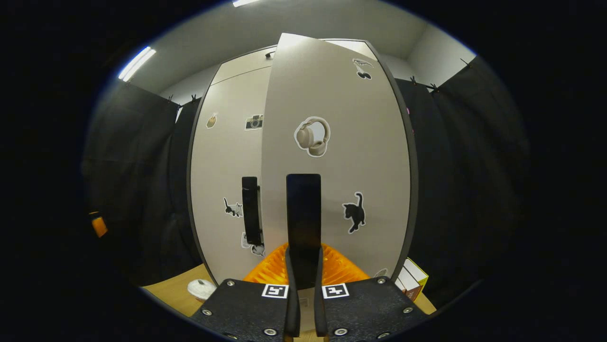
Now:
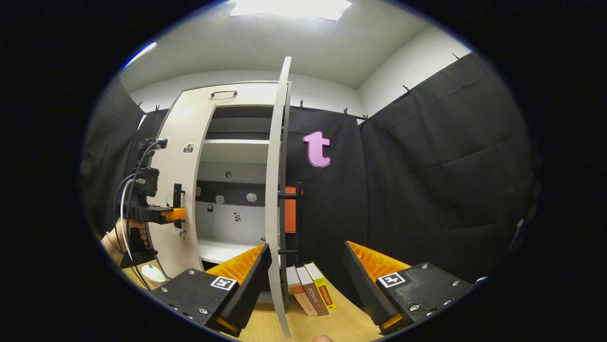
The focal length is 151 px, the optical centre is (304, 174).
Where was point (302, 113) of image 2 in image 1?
hidden
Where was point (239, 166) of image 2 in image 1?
hidden
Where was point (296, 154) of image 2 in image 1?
hidden
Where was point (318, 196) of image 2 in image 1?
hidden
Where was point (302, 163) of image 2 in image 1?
hidden
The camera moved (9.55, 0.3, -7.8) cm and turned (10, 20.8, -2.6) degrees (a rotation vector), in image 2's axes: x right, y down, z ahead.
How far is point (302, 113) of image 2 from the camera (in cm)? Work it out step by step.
Match in image 1: hidden, so can't triangulate
Depth: about 97.4 cm
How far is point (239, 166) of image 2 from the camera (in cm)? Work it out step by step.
Match in image 1: hidden, so can't triangulate
Depth: about 63.6 cm
